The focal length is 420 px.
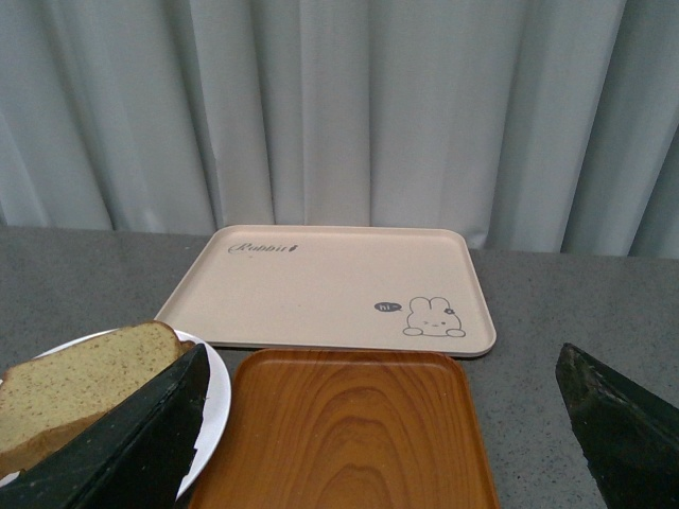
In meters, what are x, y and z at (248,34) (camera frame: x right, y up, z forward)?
(-0.112, 0.277, 0.516)

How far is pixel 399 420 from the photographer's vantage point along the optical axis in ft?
1.207

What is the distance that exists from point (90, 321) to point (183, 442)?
0.488 m

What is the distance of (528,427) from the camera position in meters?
0.363

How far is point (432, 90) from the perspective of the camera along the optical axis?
0.534 m

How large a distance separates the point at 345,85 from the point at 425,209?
21.3 cm

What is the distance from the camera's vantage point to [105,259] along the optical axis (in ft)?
2.021

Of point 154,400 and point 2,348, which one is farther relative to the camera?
point 2,348

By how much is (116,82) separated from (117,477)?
0.618 meters

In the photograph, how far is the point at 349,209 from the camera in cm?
63.4

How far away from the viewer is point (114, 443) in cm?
6.7

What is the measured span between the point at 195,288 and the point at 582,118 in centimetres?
53.1

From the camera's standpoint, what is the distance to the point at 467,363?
1.409 ft

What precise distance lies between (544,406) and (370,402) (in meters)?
0.158

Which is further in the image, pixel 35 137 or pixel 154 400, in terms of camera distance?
pixel 35 137

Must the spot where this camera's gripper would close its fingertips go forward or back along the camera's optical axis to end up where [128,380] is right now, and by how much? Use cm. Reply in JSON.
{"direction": "forward", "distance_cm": 22.2}

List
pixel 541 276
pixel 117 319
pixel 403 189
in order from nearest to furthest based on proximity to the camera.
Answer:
1. pixel 117 319
2. pixel 541 276
3. pixel 403 189

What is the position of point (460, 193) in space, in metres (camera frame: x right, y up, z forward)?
(0.174, 0.095, 0.605)

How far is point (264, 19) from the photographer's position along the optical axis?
519mm

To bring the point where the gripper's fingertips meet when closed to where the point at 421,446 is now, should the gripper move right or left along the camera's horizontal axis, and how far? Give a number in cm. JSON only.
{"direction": "right", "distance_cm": 5.9}

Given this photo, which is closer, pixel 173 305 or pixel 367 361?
pixel 367 361

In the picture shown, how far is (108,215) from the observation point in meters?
0.692

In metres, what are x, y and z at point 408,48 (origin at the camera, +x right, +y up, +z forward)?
(0.084, 0.258, 0.512)

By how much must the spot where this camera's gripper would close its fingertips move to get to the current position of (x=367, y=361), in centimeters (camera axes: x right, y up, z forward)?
(2.0, -8.0, 32.7)

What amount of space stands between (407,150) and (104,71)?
0.419 meters

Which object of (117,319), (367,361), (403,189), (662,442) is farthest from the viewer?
(403,189)

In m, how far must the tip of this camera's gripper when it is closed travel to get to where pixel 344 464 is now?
0.273
